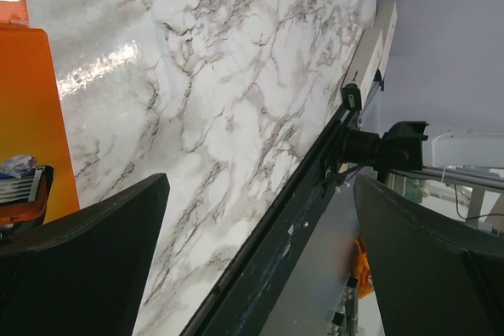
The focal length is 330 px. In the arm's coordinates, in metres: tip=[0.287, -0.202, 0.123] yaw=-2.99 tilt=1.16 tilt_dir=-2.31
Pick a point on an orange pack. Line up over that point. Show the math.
Orange pack: pixel (38, 194)
Spot straight below the gripper: (107, 148)
Gap right in the picture ≈ -0.051 m
Gap up in the picture ≈ -0.005 m
Picture right, in the arm's axes = (cos(yaw), sin(yaw)) = (cos(-2.99), sin(-2.99)) = (-0.989, -0.151)
Picture up, in the arm's axes = (-sin(yaw), cos(yaw)) = (0.151, -0.989)
Move = gap right × picture right + gap up × picture up = -0.051 × (-0.989, -0.151) + (-0.005) × (0.151, -0.989) = (0.050, 0.013) m
Target = tip + move = (0.287, -0.202) + (0.050, 0.013) = (0.337, -0.189) m
Distance to move = √(0.050² + 0.013²) = 0.052 m
Lined up already (within 0.02 m)? 0.052 ≥ 0.02, so no
